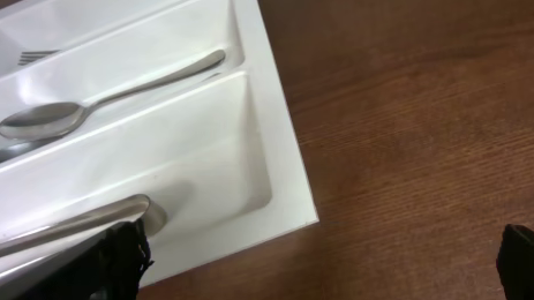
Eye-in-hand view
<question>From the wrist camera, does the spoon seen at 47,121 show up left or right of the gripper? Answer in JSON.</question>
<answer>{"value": "left"}</answer>
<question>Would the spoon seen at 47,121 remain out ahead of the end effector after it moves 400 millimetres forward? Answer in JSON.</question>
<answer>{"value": false}</answer>
